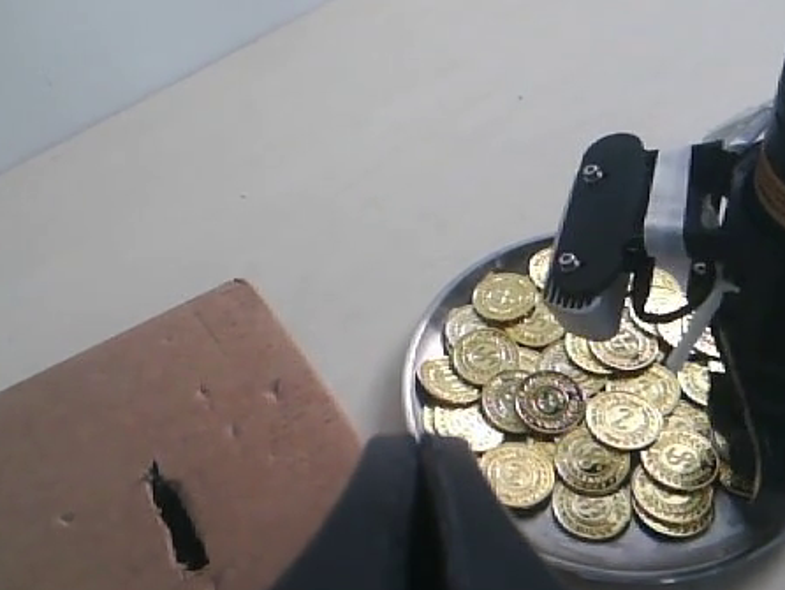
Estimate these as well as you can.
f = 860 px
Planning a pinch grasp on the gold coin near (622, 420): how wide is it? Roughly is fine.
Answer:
about 34 mm
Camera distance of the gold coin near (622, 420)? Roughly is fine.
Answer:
about 412 mm
